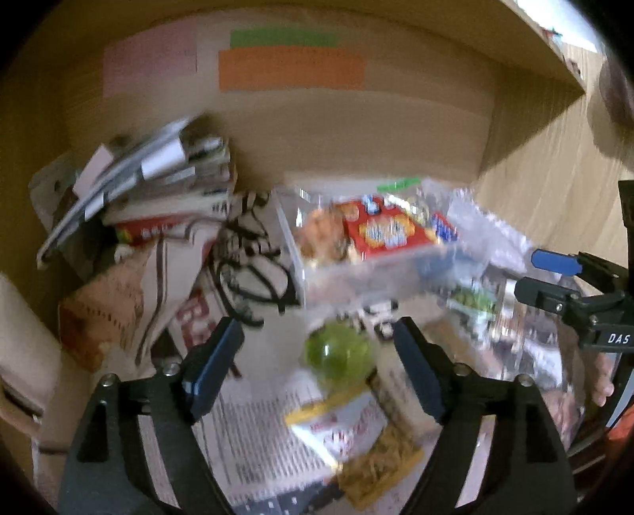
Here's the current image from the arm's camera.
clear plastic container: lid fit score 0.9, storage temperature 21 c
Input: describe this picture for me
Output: black gripper jaws reach toward a newspaper-lined wooden space cluttered with snack packets, a round green item, a clear container and a pile of papers.
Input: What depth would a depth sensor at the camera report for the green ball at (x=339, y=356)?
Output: 16.0cm
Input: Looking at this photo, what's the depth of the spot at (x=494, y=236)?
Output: 37.2cm
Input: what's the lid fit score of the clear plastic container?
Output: 0.9
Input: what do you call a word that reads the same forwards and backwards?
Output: a palindrome
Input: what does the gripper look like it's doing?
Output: reaching for the round green item
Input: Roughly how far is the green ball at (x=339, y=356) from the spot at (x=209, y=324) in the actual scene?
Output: 13.6cm
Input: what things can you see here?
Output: a round green item, snack packets, a clear plastic container, newspaper, a stack of papers, sticky notes and black gripper jaws.
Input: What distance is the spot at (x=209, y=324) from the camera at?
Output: 21.9cm
